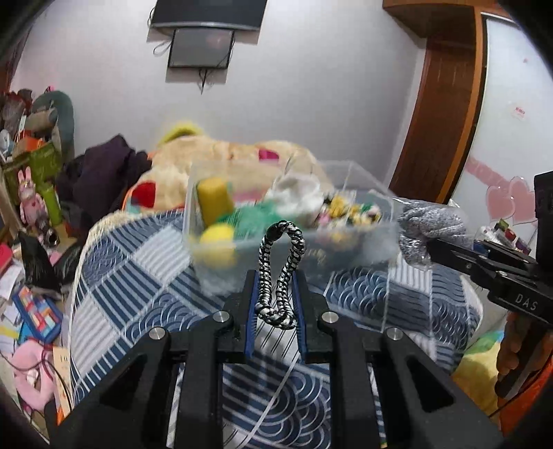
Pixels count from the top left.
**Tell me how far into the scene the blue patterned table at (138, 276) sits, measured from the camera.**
19.6 cm.

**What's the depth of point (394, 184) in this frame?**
212.7 cm.

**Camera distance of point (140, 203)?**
49.7 cm.

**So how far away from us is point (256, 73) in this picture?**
119.4 cm.

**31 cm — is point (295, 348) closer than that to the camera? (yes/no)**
Yes.

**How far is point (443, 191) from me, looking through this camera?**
103.8 cm.

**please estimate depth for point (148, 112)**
109.1 cm.

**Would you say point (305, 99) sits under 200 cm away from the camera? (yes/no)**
Yes.

